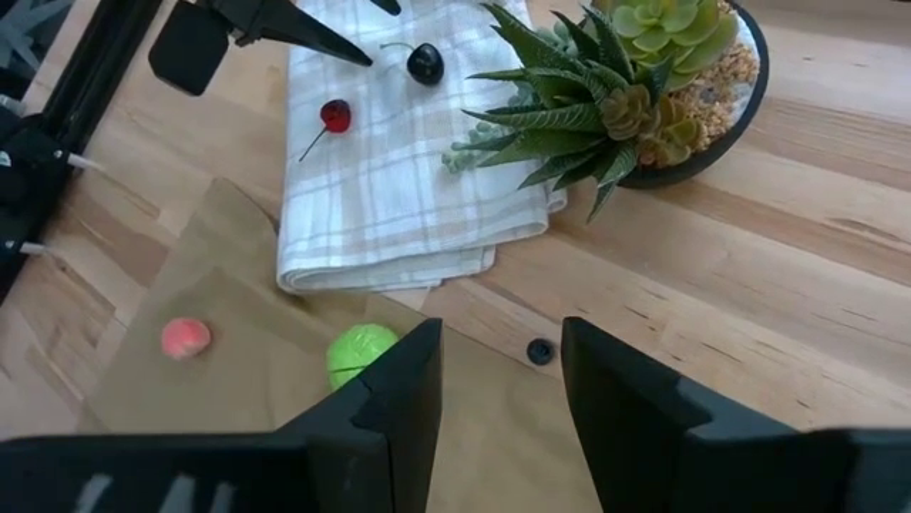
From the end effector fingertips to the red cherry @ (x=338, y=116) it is 0.277 meters.
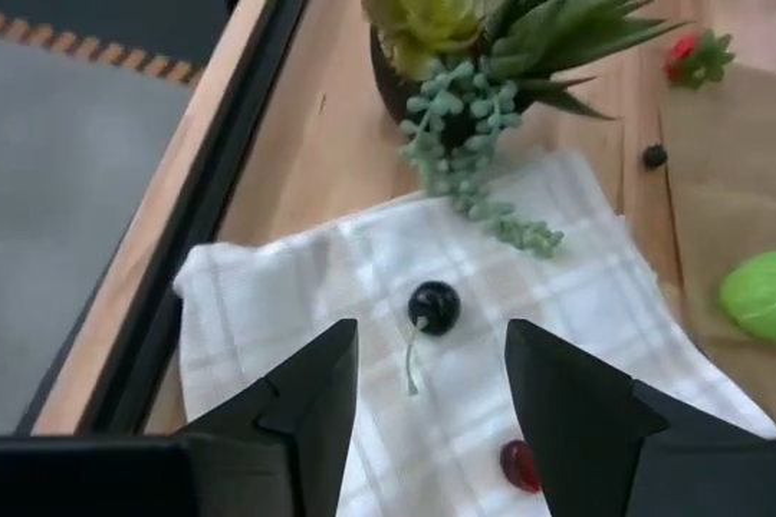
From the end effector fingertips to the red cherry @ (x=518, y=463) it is 0.118 meters.
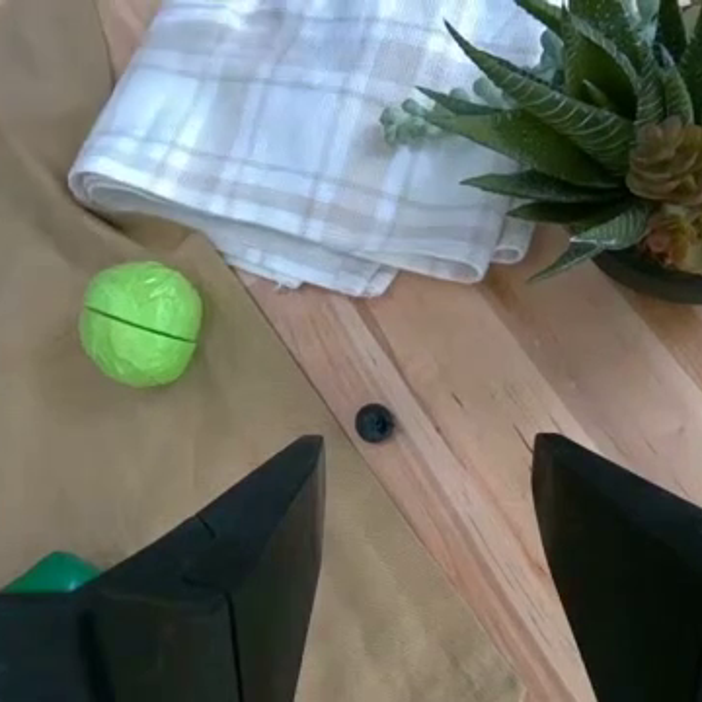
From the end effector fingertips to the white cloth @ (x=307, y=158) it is 0.195 meters.
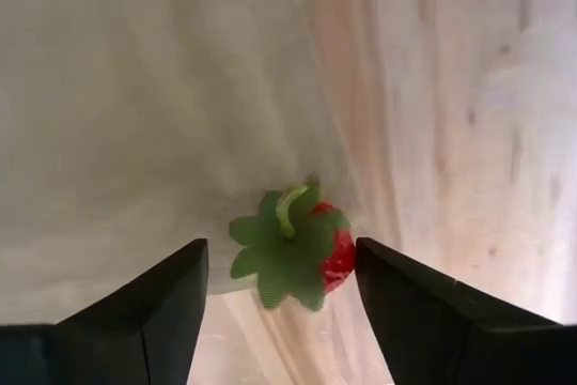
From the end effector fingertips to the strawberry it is 0.004 meters.
